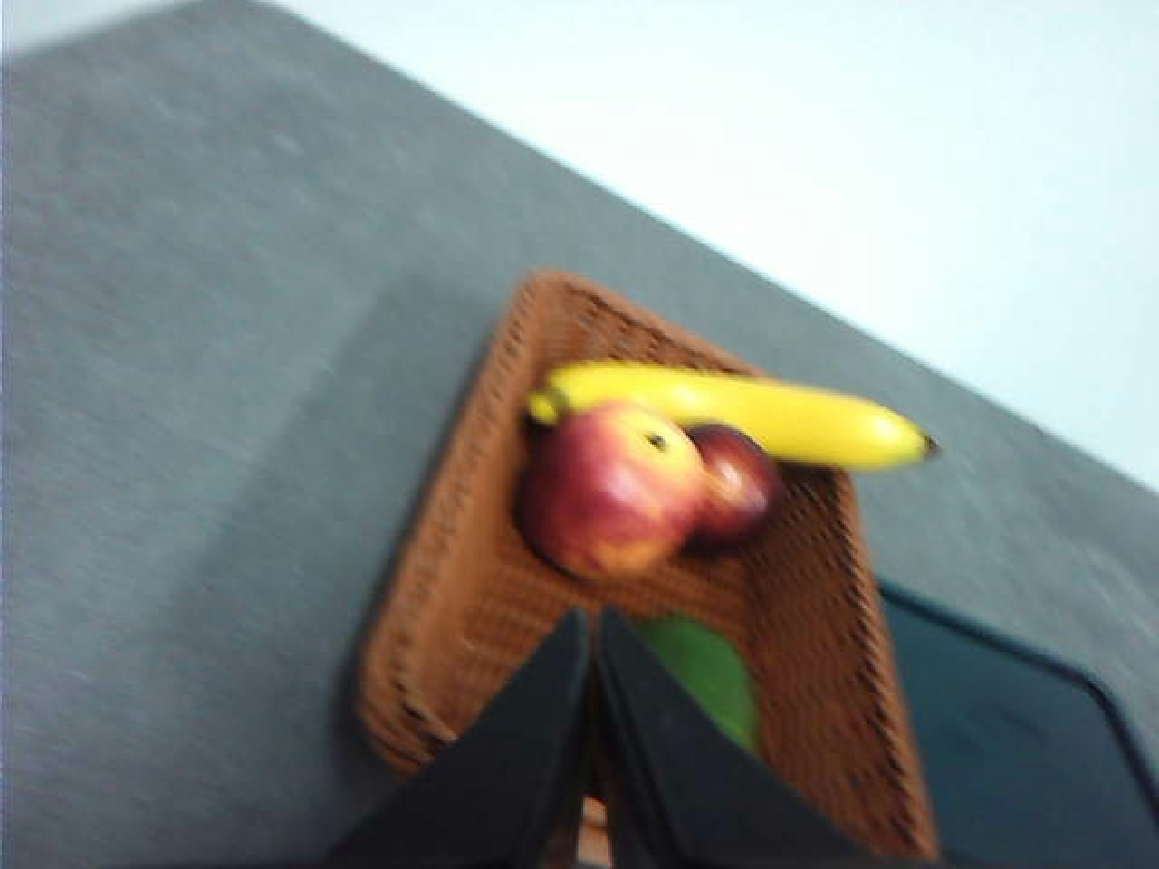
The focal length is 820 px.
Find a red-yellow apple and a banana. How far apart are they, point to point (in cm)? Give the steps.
Red-yellow apple: at (613, 484), depth ≈ 31.3 cm
Banana: at (803, 424), depth ≈ 40.4 cm
Difference in the image plane ≈ 9.8 cm
Depth difference = 40.4 - 31.3 = 9.1 cm
Total distance = sqrt(difference in the image plane^2 + depth difference^2) = sqrt(9.8^2 + 9.1^2) = 13.4 cm
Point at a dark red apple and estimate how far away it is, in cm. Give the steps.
Position in the image: (747, 487)
Edges: (735, 430), (738, 542)
Span in the image = sqrt((738 - 735)^2 + (542 - 430)^2) = 112 px
Physical span ≈ 5.1 cm
Distance from the camera = focal length * physical span / span in the image = 820 * 5.1 / 112 = 37.3 cm
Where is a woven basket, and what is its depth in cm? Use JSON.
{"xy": [473, 601], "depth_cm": 31.4}
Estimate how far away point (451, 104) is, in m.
0.68
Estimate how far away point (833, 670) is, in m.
0.34
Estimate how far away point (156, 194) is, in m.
0.40
